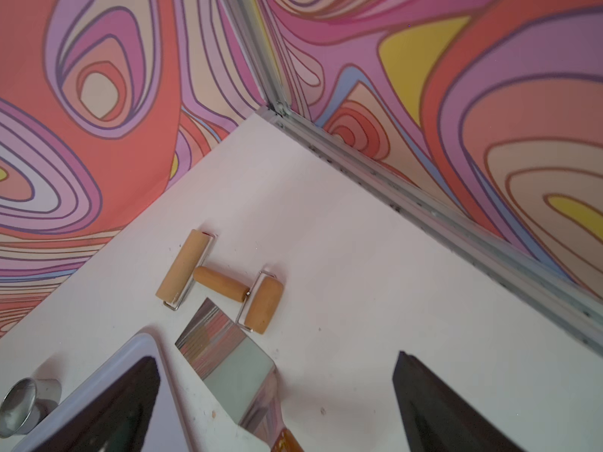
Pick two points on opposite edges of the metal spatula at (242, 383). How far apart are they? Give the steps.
True size ≈ 7.7 cm
Opposite edges: (219, 401), (272, 361)
Size in the image = √((272 - 219)² + (401 - 361)²) = 66 px
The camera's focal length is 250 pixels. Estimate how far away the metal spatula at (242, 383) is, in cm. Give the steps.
Distance from the camera = focal length × true size / size in the image = 250 × 7.7 / 66 = 29.2 cm
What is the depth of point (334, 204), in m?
0.370
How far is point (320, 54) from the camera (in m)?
0.338
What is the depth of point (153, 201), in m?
0.549
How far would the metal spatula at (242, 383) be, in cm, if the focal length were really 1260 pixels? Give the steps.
Distance from the camera = focal length × true size / size in the image = 1260 × 7.7 / 66 = 147.0 cm
